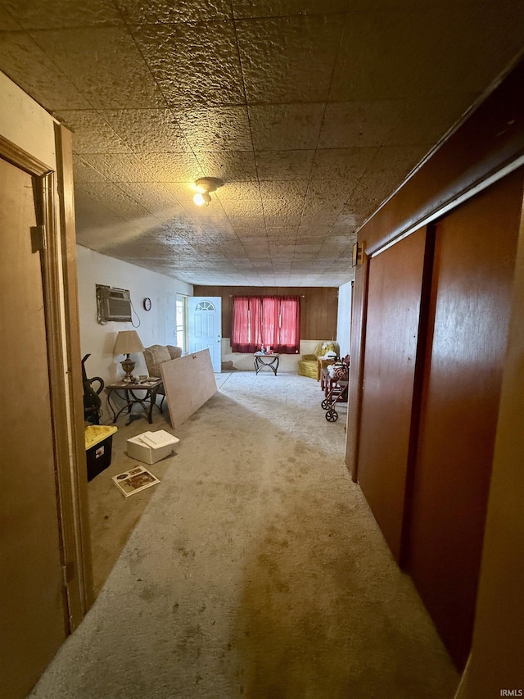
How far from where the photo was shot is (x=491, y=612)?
66 cm

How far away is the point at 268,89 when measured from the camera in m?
0.94

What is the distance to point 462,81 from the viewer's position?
885mm

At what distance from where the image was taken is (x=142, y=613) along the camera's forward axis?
1.30 metres

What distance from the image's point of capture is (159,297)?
5379 millimetres

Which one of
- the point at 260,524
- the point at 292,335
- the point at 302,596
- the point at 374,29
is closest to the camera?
the point at 374,29

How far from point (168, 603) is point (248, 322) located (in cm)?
622

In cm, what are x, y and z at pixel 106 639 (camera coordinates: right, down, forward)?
(-69, 128, 119)

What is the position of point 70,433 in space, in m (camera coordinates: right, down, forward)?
(-0.84, 0.37, 1.18)

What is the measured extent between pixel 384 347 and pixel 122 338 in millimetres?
3408

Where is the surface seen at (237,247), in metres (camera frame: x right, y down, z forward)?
(-0.29, -1.21, 3.21)

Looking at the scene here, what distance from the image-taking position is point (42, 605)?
3.50 feet

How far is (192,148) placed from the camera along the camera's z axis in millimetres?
1305

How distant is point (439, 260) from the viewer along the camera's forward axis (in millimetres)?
1290

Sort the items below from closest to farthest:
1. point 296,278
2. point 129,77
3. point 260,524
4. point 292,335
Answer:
point 129,77, point 260,524, point 296,278, point 292,335

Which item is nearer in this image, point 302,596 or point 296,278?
point 302,596

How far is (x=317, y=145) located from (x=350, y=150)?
166 mm

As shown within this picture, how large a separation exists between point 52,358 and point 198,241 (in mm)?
2242

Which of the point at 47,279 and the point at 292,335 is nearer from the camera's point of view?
the point at 47,279

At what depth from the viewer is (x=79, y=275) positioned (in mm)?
3230

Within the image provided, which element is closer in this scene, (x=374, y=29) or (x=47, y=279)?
(x=374, y=29)

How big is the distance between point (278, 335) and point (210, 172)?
5.76 metres

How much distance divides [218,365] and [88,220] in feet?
15.5
